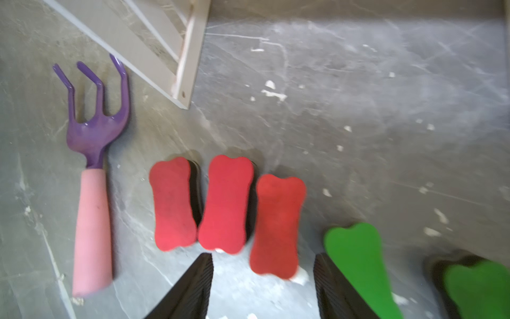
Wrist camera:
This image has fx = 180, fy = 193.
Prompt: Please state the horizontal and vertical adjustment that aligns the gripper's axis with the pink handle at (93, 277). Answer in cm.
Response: Move the gripper 14.1 cm left and 6.1 cm down.

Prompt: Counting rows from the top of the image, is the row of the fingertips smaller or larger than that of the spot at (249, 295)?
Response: The row number is smaller for the fingertips.

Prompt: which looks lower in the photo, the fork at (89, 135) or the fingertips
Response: In the photo, the fingertips appear lower than the fork at (89, 135).

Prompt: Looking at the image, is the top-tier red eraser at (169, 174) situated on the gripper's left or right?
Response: Left, as far as I can tell.

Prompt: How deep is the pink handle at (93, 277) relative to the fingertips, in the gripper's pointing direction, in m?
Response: Something like 0.030 m.

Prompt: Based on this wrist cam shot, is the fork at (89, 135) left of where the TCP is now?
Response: yes

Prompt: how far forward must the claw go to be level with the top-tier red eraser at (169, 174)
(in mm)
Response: Still 71 mm.

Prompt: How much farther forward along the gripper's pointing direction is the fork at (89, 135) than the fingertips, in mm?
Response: 113 mm along the approach axis.

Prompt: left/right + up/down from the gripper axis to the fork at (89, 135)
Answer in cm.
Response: The in-plane displacement from the gripper axis to the fork at (89, 135) amounts to 17.9 cm left and 2.7 cm up.

